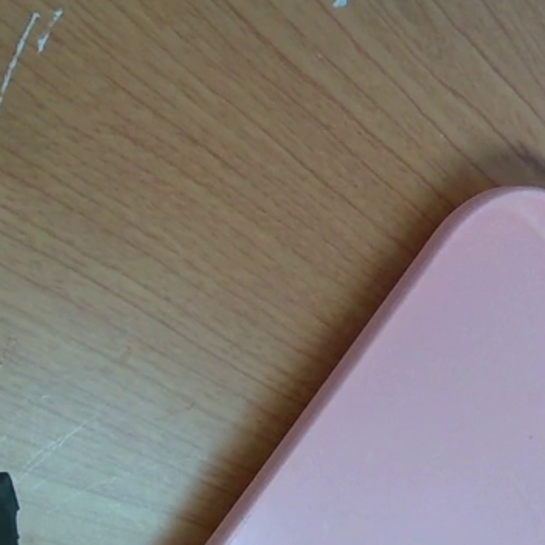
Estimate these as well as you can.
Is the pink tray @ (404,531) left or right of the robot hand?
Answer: Right
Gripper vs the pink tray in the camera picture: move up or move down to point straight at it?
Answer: Down
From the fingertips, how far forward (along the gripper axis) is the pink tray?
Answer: 4.1 inches
